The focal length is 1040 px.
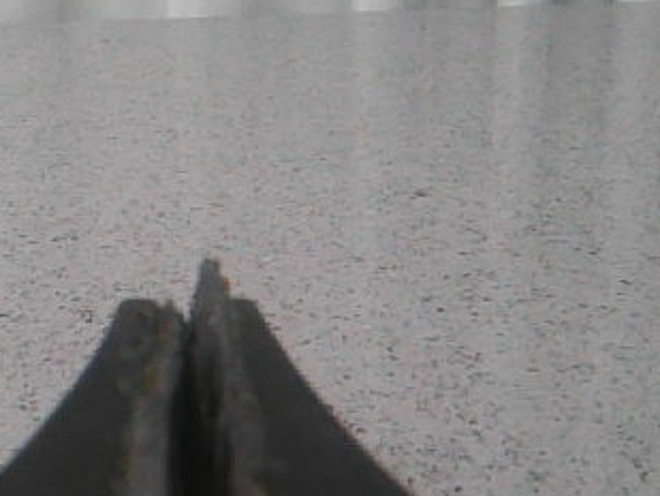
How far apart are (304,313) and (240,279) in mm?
32

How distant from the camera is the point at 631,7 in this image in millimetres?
761

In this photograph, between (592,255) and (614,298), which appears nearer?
(614,298)

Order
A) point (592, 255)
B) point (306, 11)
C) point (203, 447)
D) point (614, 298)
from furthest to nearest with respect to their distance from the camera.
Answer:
point (306, 11)
point (592, 255)
point (614, 298)
point (203, 447)

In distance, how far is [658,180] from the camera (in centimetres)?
45.6

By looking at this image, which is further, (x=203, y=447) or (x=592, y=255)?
(x=592, y=255)

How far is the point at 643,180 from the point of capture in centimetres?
45.6

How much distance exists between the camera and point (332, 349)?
0.326 metres

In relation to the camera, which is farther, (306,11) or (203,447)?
(306,11)

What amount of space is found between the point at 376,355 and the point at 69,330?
97mm

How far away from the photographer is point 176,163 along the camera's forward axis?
46.5 cm

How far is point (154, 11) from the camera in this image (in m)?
0.737

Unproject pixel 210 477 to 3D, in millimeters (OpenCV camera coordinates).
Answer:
(-11, 21, 97)

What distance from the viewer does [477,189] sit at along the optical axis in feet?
1.459

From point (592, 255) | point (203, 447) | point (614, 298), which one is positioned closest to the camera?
point (203, 447)

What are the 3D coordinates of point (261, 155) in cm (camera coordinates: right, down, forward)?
(-3.1, -4.2, 47.8)

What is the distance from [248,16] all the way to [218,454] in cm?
68.0

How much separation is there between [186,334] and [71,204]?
323 mm

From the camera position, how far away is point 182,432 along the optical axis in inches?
4.00

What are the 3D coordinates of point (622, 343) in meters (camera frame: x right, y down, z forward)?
(0.086, 0.027, 0.335)

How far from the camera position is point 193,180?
0.447 metres

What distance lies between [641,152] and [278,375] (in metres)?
0.414

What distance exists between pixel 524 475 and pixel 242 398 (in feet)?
0.636
